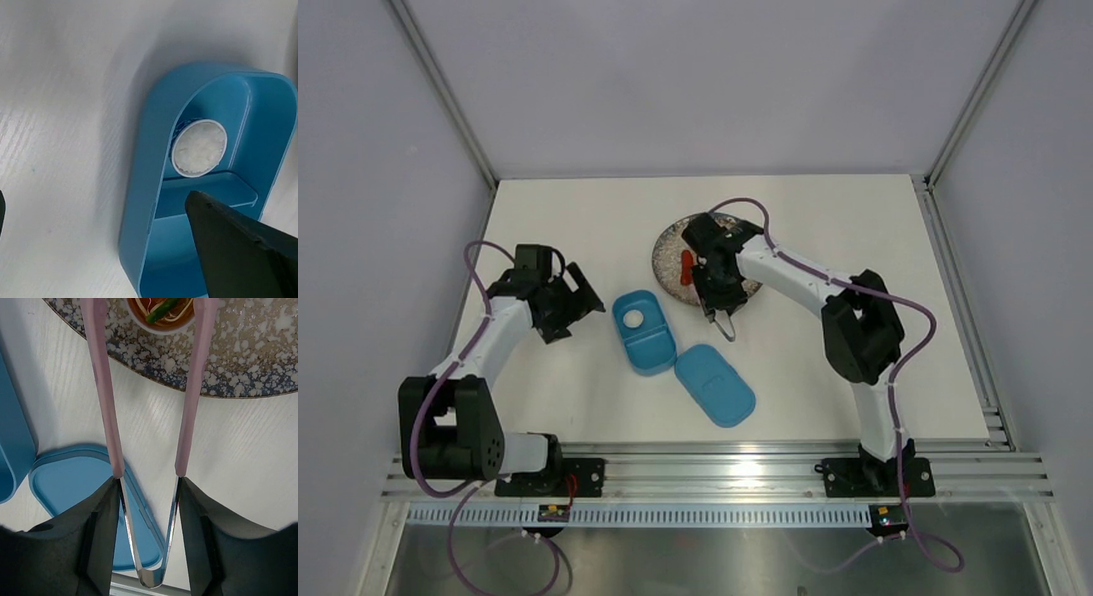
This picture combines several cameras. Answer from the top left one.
my fingertips and the blue lunch box near (133, 205), less than 0.05 m apart?
=> No.
What left-right shift would put the TCP in line with the white ball near (197, 147)? Measure in meters.
=> right by 0.064
How far forward, along the gripper's axis, is the white ball near (197, 147) from the tips of the jaws? Measure in meters. Number only.
=> 0.064
